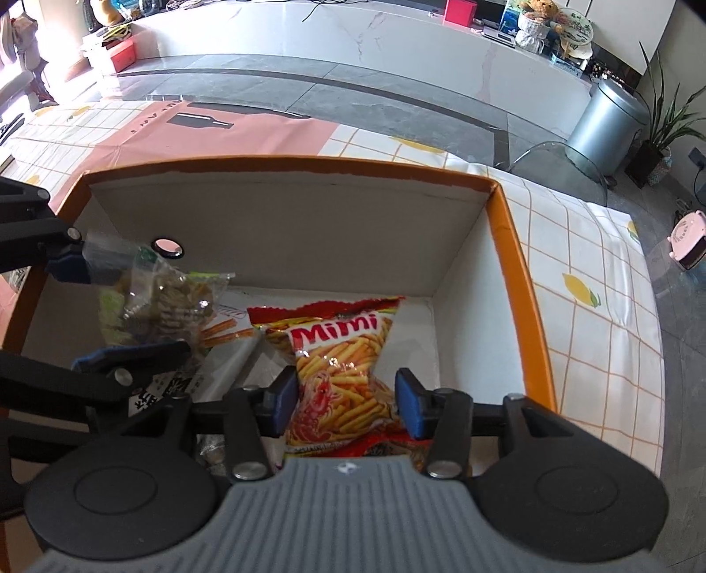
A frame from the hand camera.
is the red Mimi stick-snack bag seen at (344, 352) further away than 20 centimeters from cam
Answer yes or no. no
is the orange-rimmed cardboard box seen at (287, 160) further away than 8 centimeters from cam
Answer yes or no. yes
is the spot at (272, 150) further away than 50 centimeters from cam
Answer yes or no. no
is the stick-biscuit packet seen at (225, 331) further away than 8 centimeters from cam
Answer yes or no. yes
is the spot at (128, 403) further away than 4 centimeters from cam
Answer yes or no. yes
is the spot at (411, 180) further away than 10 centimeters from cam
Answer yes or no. yes
